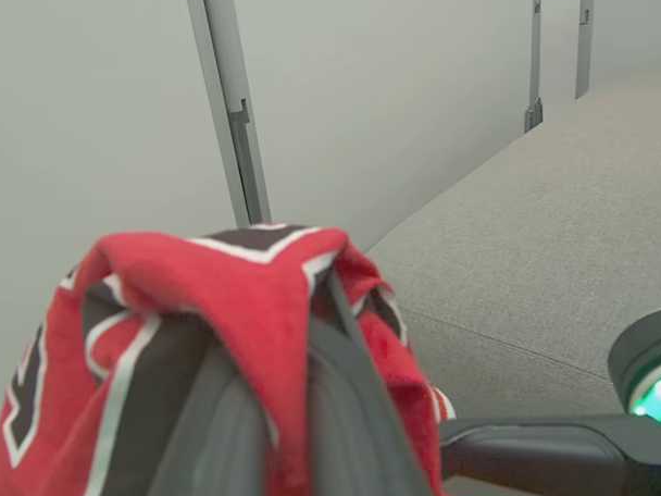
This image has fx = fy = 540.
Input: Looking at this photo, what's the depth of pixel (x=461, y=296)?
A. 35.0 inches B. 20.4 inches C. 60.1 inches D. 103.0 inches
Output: B
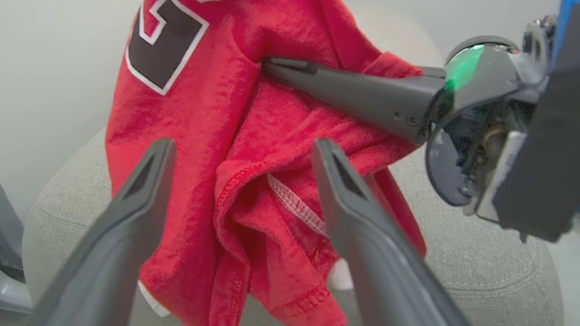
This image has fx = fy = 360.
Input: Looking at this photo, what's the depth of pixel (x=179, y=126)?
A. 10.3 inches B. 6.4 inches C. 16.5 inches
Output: B
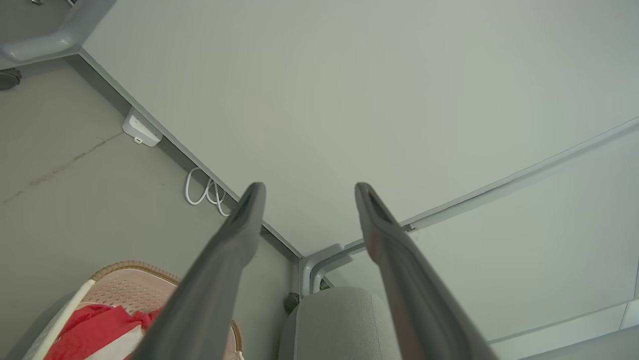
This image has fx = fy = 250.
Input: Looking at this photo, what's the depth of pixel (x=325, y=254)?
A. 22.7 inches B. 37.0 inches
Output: B
